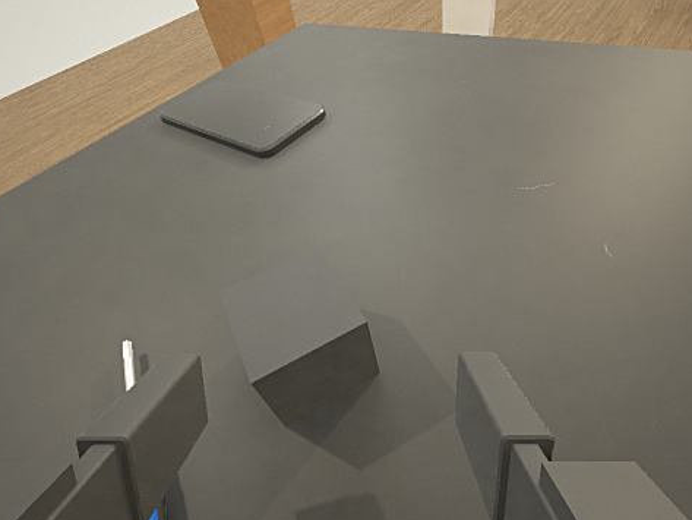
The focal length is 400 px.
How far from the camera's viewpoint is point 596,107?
25.4cm

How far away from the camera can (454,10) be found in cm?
155.7

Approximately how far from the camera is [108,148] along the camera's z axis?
0.340 m

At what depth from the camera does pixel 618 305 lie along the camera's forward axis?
15.6 cm

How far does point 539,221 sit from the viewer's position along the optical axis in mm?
195

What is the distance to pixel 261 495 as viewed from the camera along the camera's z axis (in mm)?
133

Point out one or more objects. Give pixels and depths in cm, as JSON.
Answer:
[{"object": "phone", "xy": [243, 117], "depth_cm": 31.6}]

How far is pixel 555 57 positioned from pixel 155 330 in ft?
1.125

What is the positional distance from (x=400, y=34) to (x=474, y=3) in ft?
4.540

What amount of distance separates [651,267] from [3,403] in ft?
0.950

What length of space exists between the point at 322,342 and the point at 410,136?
0.614ft

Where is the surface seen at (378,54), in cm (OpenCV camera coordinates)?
(3.1, -19.3, 37.7)

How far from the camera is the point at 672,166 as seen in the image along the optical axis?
204mm

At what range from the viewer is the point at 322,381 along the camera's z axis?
140 millimetres

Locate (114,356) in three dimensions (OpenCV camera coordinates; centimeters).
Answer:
(-10.7, 4.5, 18.6)
